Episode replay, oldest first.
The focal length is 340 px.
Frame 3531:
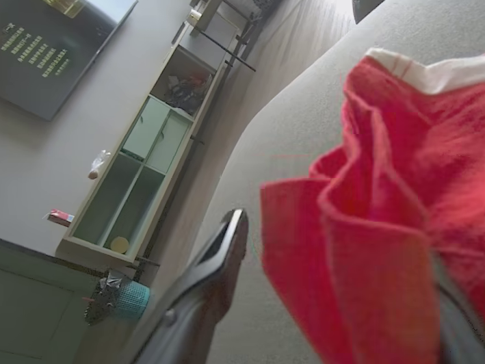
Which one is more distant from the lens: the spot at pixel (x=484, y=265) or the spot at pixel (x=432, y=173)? the spot at pixel (x=432, y=173)
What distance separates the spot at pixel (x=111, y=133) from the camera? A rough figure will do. 256cm
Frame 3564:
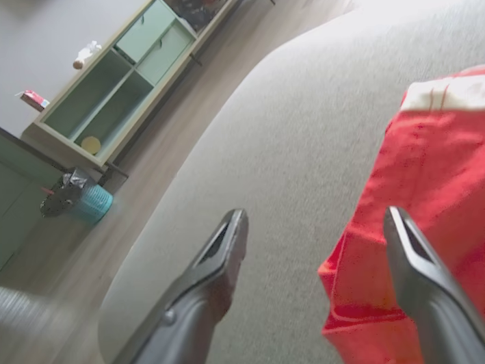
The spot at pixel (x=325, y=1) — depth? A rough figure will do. 149cm
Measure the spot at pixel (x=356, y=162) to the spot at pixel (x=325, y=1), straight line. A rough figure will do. 154cm
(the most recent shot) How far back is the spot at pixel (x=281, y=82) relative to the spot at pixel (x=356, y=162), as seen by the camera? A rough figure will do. 19cm
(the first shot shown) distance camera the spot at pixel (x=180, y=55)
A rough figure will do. 240cm
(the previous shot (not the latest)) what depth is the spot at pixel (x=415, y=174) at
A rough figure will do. 13cm
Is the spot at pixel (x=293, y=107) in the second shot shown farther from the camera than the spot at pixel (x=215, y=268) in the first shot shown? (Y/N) Y
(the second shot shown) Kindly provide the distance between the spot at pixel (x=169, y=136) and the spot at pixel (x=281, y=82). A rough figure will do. 162cm
